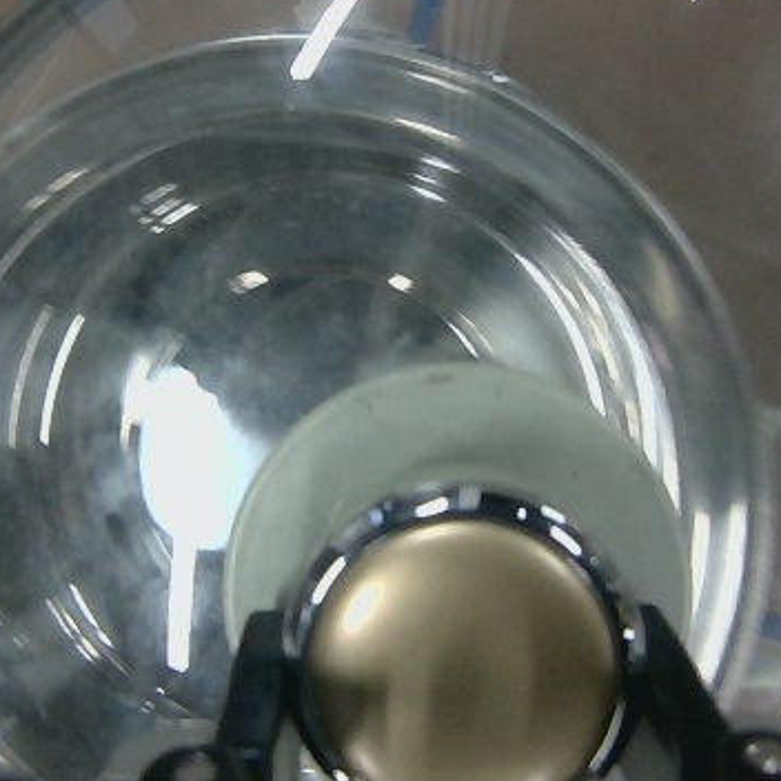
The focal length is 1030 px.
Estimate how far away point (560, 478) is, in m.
0.158
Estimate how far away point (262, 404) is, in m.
0.220
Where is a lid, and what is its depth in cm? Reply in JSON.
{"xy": [558, 116], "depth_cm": 23.0}
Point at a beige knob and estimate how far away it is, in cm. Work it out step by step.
Pixel: (464, 664)
Edge pixels: (307, 668), (620, 668)
Apparent size = 620 − 307 = 313 px
Actual size ≈ 4.1 cm
Depth = focal length × actual size ÷ apparent size = 1030 × 4.1 ÷ 313 = 13.5 cm
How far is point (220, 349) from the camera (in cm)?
22.0
